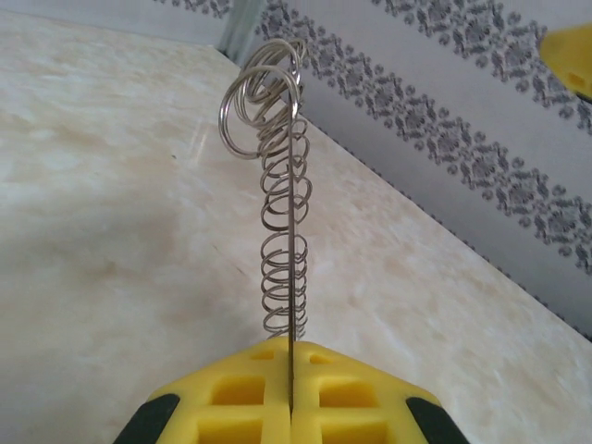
Tell me whether the spot at pixel [240, 228] is closer to the camera than the spot at pixel [561, 18].
[A] Yes
[B] No
-> A
What's the depth of the spot at pixel [428, 139] in this frame?
[A] 82.7 centimetres
[B] 53.9 centimetres
-> B
So which is further, the spot at pixel [329, 390] or the spot at pixel [151, 351]?
[A] the spot at pixel [151, 351]
[B] the spot at pixel [329, 390]
-> A
